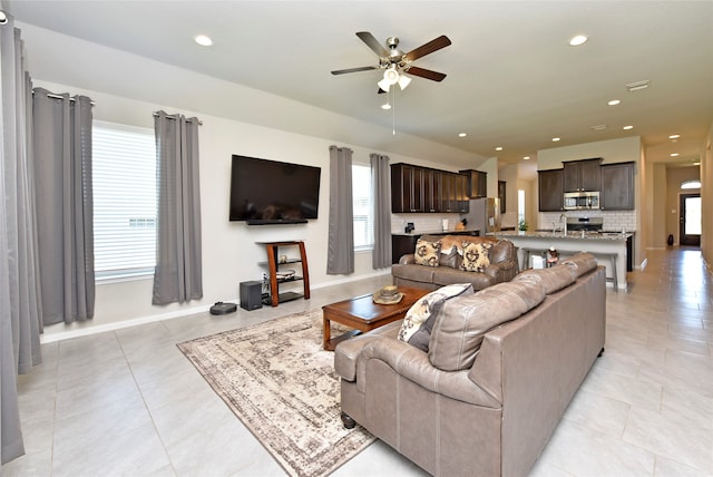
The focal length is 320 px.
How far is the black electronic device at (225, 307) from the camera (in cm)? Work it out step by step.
Edge pixels: (209, 308), (237, 308)
Physical size: about 37.0 cm
Apparent size = 237 - 209 = 28 px
Depth = focal length * physical size / apparent size = 320 * 37.0 / 28 = 422.9 cm
